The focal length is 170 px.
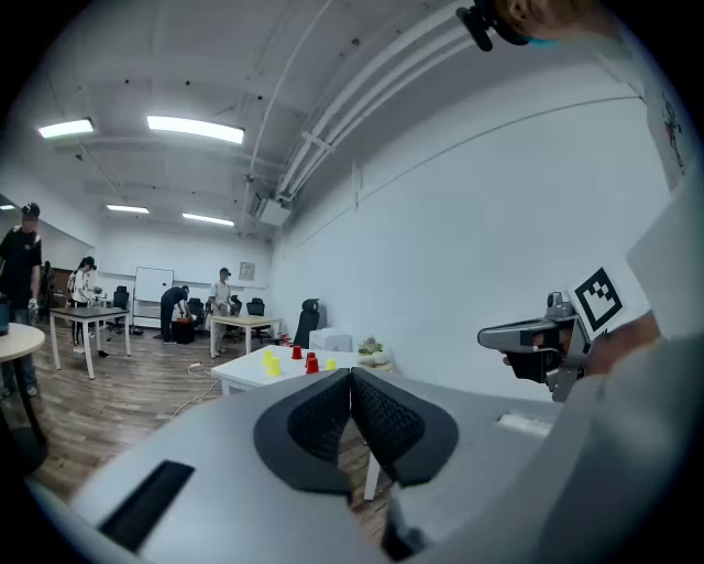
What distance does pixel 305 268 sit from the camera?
260.9 centimetres

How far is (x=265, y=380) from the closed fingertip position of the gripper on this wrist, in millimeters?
764

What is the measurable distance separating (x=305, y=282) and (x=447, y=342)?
7.082ft

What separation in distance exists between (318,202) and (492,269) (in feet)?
8.215

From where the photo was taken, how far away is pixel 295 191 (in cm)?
232.2

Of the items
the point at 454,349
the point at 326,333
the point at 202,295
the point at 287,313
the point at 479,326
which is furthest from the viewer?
the point at 202,295

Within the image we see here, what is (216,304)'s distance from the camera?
2.689 metres

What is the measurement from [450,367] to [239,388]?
3.651 ft

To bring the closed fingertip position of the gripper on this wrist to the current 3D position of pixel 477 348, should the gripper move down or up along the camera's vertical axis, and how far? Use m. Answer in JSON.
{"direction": "down", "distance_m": 0.287}

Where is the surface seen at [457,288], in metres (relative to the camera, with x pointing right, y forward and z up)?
(0.594, 0.843, -0.025)

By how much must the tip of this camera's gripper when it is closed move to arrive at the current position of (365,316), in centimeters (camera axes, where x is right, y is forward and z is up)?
(11.8, 130.3, -23.3)

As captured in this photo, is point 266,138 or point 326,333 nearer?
point 326,333

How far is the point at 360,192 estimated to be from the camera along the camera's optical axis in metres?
1.643

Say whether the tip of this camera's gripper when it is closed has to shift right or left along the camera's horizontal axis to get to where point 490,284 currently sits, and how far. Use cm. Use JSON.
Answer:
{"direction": "right", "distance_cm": 70.0}

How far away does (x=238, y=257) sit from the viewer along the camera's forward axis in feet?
15.088

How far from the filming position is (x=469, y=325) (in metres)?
0.768

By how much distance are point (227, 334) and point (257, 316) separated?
135.3 centimetres

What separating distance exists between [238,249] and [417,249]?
5404 mm

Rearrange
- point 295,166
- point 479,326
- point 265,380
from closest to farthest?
1. point 265,380
2. point 479,326
3. point 295,166

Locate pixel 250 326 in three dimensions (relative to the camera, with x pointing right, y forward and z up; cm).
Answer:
(-157.3, 232.6, -67.3)

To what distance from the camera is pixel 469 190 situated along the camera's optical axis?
0.794 m

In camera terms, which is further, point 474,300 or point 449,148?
point 449,148

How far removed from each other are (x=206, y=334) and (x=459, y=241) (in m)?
5.722

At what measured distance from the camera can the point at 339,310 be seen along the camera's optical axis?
1.734 metres

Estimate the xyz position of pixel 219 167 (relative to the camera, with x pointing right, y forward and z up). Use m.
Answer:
(-2.489, 2.276, 2.189)

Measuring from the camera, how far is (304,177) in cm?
203.8

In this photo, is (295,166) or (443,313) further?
(295,166)
